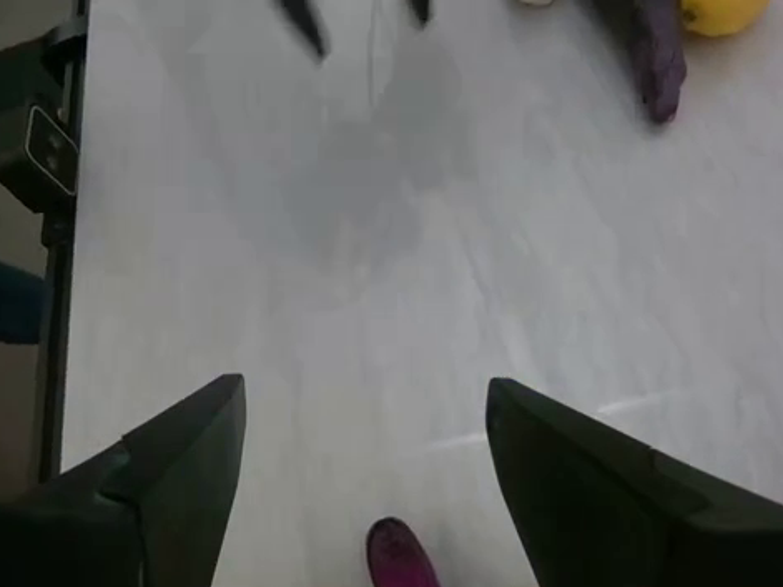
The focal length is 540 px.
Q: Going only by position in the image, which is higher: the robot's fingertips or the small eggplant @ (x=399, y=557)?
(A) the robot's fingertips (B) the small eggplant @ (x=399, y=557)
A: A
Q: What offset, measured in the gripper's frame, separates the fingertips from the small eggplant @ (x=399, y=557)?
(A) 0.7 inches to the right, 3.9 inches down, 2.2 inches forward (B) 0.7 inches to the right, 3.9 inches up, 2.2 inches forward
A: A
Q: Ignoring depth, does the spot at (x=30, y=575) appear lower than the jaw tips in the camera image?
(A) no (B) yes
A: B
